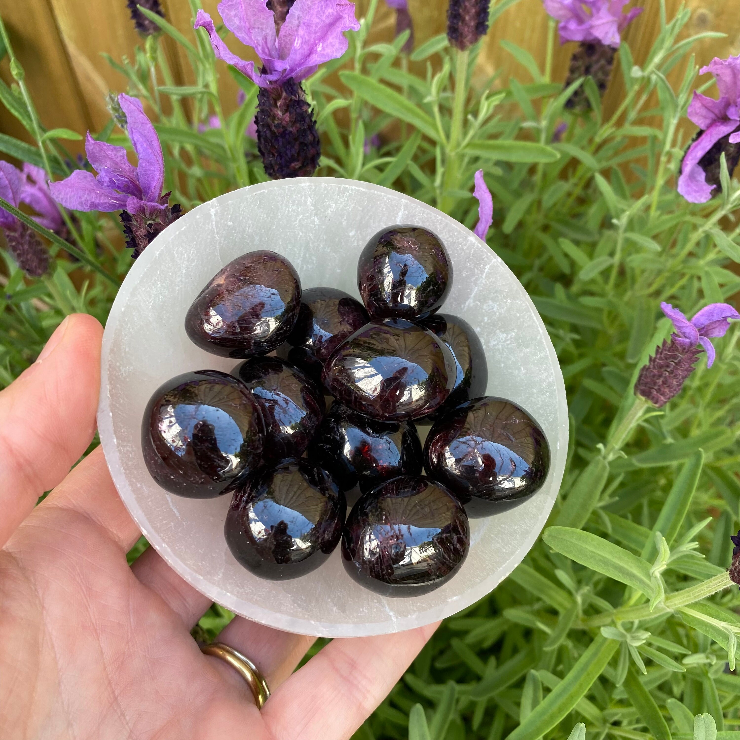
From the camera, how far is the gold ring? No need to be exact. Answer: 23 centimetres
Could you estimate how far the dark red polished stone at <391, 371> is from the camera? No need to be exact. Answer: 20 centimetres
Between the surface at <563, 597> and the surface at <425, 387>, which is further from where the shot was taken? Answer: The surface at <563, 597>
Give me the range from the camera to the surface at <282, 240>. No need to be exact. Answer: 23 centimetres
